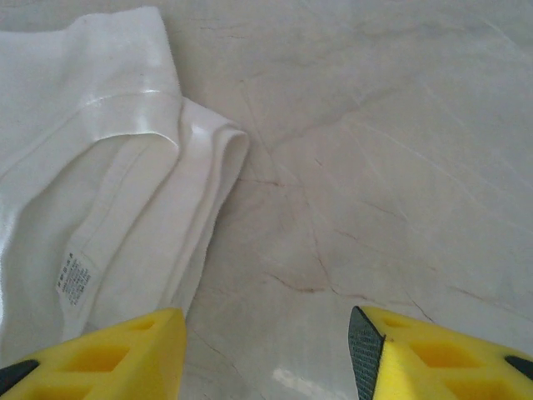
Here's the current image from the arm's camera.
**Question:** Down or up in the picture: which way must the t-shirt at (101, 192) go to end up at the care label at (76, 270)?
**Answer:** down

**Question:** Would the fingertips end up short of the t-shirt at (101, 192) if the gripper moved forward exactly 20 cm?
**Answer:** No

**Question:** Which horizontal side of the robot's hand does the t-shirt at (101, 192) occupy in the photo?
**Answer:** left

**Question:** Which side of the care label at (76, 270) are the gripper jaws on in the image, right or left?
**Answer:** right

